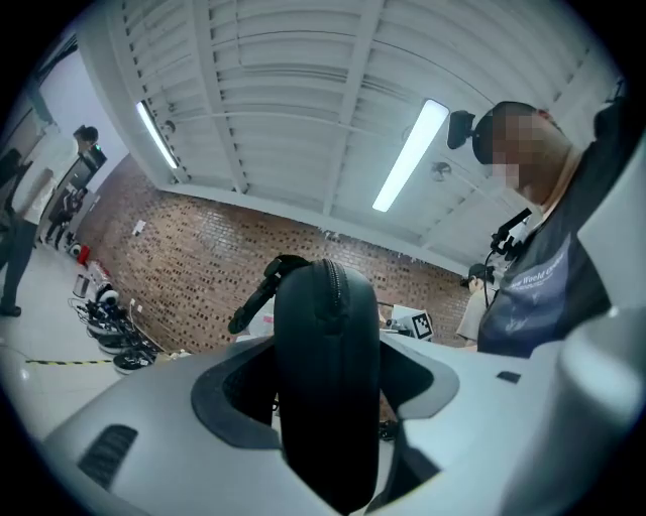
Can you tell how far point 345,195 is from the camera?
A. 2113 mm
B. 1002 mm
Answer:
A
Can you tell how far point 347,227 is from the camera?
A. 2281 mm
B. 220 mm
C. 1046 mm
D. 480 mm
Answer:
A
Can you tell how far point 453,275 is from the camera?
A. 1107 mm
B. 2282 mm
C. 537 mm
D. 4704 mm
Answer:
B
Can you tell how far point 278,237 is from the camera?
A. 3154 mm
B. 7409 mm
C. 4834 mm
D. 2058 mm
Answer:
D
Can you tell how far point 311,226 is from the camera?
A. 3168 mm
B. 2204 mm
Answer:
B
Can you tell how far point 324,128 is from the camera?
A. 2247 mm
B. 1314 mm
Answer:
B
